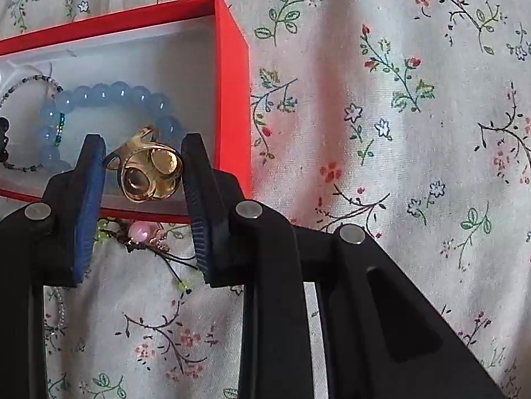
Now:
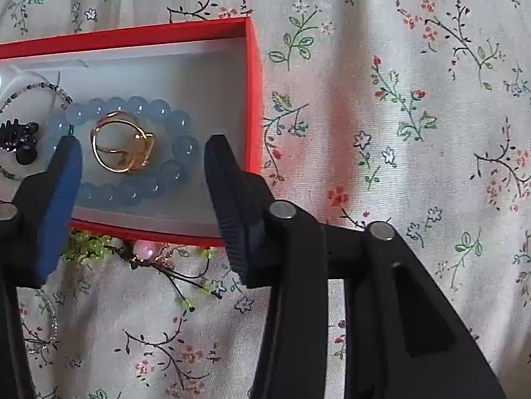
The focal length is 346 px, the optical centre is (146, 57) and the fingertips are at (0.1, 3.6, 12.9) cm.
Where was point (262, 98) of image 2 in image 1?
[249, 76]
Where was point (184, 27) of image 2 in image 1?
[160, 8]
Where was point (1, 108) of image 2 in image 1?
[0, 103]
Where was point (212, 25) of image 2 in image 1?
[184, 4]
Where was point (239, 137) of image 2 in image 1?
[212, 118]
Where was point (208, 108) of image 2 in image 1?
[185, 89]
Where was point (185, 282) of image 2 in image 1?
[181, 264]
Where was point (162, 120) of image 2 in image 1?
[142, 104]
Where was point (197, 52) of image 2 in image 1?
[173, 33]
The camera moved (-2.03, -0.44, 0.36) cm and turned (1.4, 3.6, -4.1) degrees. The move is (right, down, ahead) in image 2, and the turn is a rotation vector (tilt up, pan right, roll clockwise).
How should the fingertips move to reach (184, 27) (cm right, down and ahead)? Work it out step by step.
Match in image 1: (160, 8)
Lens distortion: small
Corrected for the turn = (160, 8) rotated by (-1.4, -3.6, 4.1) degrees = (141, 17)
Parallax in x = 141 - 184 = -43 px
Pixels from centre = 141 - 146 = -5 px
Depth = (focal length * move right - pixels from centre * move ahead) / parallax = (346 * (-2.03) - (-5) * 0.36) / (-43) = (-702.38 - (-1.8)) / (-43) = -700.58 / (-43) = 16.3 cm
Right of the camera = (x - centre x) * depth / focal length = (184 - 146) * 16.3 / 346 = 1.8 cm
Down from the camera = (y - centre y) * depth / focal length = (27 - 57) * 16.3 / 346 = -1.4 cm
Offset = (right, down, depth) - fingertips = (1.8, -1.4, 16.3) - (0.1, 3.6, 12.9) = (1.7, -5.0, 3.4) cm
Between the fingers? no
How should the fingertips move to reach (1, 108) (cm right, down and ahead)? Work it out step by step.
Match in image 1: (0, 103)
Lens distortion: noticeable, but triangulation still works here
Corrected for the turn = (0, 103) rotated by (-1.4, -3.6, 4.1) degrees = (-30, 101)
Parallax in x = -30 - 1 = -31 px
Pixels from centre = -30 - 146 = -176 px
Depth = (focal length * move right - pixels from centre * move ahead) / parallax = (346 * (-2.03) - (-176) * 0.36) / (-31) = (-702.38 - (-63.36)) / (-31) = -639.02 / (-31) = 20.6 cm
Right of the camera ~ -9.2 cm
Down from the camera ~ 3.3 cm
Offset = (right, down, depth) - fingertips = (-9.2, 3.3, 20.6) - (0.1, 3.6, 12.9) = (-9.3, -0.3, 7.7) cm
Between the fingers? no
